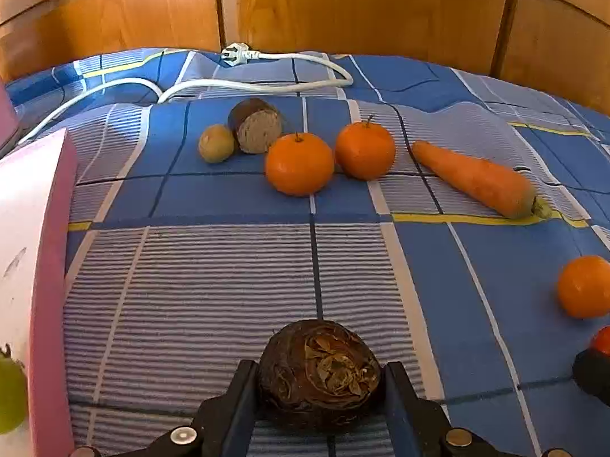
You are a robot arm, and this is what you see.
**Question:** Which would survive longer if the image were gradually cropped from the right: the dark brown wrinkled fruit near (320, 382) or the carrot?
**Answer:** the dark brown wrinkled fruit

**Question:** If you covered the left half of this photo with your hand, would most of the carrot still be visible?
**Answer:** yes

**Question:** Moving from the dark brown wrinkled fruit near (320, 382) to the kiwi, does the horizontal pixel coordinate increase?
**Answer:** no

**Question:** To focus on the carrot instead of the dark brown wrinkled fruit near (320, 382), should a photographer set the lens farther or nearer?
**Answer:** farther

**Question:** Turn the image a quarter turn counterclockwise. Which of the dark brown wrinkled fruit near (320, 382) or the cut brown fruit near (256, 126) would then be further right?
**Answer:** the dark brown wrinkled fruit

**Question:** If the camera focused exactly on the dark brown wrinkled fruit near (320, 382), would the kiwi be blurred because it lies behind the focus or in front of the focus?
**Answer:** behind the focus

